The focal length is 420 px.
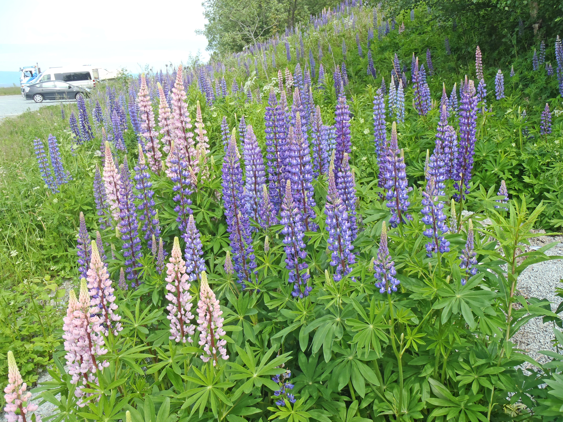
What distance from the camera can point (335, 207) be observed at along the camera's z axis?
2.63m

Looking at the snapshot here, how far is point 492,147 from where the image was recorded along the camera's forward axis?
5754mm

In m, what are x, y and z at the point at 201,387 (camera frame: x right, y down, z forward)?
(-0.46, 1.00, 2.37)

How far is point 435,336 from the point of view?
8.25 feet

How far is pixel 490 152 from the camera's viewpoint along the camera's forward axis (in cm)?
578

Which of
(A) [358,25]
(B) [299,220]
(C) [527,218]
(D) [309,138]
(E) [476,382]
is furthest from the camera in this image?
(A) [358,25]

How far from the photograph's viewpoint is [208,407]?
7.89 feet

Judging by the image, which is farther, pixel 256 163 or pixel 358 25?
pixel 358 25

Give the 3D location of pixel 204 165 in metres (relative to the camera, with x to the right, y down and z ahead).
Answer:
(-0.79, -0.46, 4.25)

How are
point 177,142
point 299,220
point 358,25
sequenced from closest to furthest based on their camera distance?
point 299,220, point 177,142, point 358,25

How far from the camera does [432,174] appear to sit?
120 inches

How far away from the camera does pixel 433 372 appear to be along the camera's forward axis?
2613 millimetres

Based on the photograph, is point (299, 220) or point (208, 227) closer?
point (299, 220)

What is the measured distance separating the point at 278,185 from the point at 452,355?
210 cm

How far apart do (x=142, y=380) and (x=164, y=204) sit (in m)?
2.09

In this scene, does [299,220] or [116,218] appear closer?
[299,220]

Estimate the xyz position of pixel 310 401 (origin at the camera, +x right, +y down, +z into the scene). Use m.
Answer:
(0.17, 1.13, 2.47)

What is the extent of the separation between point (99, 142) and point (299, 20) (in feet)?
72.3

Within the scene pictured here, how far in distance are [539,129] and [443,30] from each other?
17.4ft

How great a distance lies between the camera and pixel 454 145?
13.6ft

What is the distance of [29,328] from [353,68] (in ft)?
30.3

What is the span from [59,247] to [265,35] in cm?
2244

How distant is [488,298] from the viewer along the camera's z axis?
2.31 m
